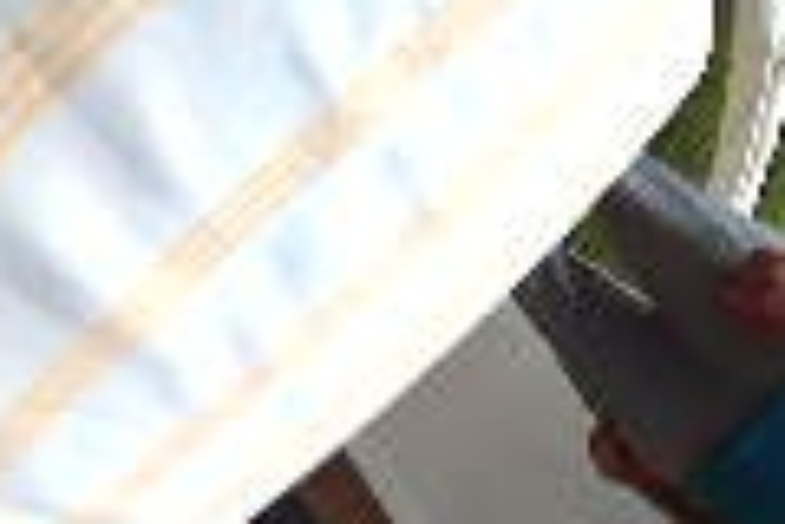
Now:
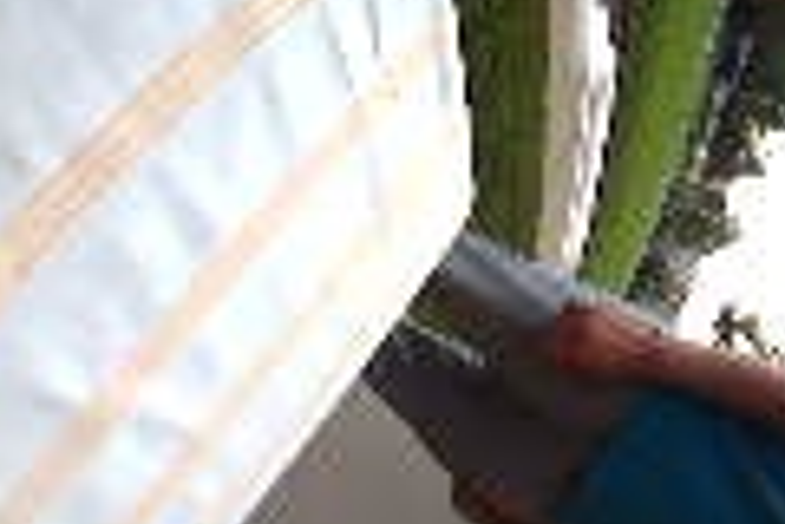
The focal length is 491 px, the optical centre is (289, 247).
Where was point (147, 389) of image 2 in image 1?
[410, 99]
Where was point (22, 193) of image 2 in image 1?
out of view
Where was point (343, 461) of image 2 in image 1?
[459, 399]
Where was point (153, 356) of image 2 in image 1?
[430, 51]
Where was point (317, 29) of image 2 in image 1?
out of view
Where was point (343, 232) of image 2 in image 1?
[608, 11]
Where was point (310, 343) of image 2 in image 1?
[556, 143]
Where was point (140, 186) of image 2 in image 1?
out of view
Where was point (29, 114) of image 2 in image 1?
out of view
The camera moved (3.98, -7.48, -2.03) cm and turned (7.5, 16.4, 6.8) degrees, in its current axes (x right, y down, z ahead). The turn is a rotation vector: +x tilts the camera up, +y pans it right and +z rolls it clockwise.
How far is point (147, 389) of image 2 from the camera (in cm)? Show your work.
In image 1: (410, 99)
Lens distortion: small
Corrected for the turn = (410, 99) rotated by (-7.5, -16.4, -6.8) degrees = (252, 165)
Shift in y = 165 - 389 = -224 px
Pixels from centre = 165 - 247 = -82 px
Depth = (focal length × move down - pixels from centre × move ahead) / shift = (491 × (-7.48) - (-82) × (-2.03)) / (-224) = (-3672.68 - 166.46) / (-224) = -3839.14 / (-224) = 17.1 cm
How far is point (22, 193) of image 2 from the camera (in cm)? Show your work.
In image 1: out of view, so can't triangulate
Depth ≈ 10.9 cm
